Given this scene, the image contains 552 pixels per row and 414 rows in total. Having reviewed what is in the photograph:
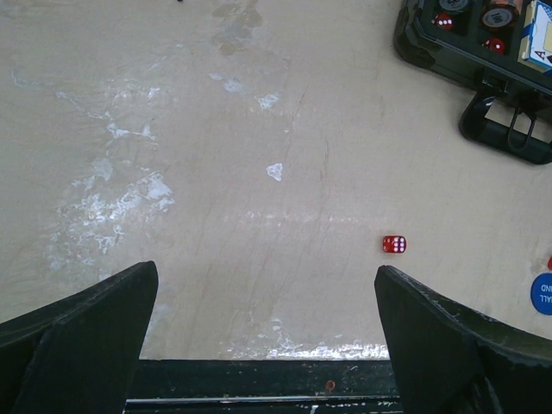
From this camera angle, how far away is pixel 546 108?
1.313 ft

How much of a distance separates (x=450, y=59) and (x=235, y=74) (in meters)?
0.219

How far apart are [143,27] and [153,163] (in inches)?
5.01

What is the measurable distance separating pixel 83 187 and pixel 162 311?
12.9cm

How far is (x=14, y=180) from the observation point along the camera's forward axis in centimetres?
31.3

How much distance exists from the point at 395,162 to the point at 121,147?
27.2cm

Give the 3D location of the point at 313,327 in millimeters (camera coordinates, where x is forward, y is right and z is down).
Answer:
(363, 37, 118)

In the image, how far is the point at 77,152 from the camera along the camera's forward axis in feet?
1.067

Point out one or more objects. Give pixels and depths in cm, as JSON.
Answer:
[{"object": "blue disc", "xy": [547, 292], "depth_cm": 42.6}]

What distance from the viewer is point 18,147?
315mm

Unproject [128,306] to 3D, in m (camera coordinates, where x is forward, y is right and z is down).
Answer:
(0.120, -0.047, 0.032)

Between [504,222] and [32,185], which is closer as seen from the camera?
[32,185]

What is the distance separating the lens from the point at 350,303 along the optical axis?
0.373 m

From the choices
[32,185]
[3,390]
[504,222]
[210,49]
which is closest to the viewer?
[3,390]

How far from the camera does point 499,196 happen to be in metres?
0.422

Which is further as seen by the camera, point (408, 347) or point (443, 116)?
point (443, 116)

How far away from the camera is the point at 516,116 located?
39.9 centimetres

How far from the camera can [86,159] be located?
0.326m
